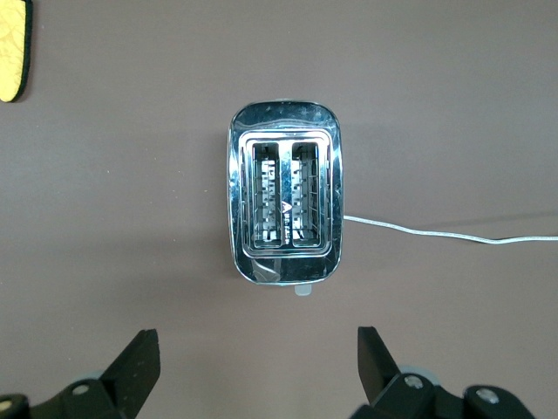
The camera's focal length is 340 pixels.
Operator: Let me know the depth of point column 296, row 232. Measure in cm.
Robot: 47.9 centimeters
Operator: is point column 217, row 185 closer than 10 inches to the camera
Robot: no
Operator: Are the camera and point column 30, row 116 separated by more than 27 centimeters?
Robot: yes
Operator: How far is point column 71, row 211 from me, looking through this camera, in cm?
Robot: 61.7 centimeters
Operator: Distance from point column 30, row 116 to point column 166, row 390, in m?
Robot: 0.572 meters
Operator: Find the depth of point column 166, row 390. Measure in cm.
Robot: 65.4 centimeters
